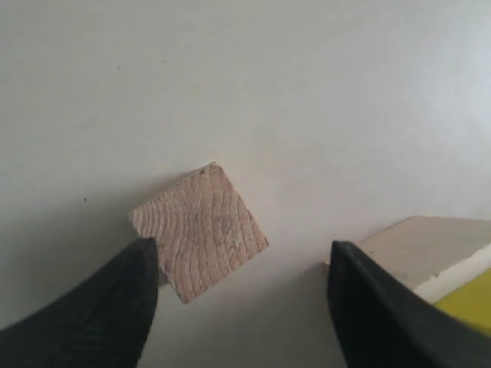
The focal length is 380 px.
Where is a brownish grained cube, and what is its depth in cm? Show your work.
Position in the image: (203, 228)
Opposite edges: (171, 187), (227, 274)
Size in the image = √((227 - 171)² + (274 - 187)²) = 103 px
Actual size ≈ 4.8 cm
Depth = focal length · actual size / size in the image = 380 · 4.8 / 103 = 17.7 cm
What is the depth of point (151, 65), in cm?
22.3
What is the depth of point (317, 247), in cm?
24.2
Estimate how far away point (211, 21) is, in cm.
23.5
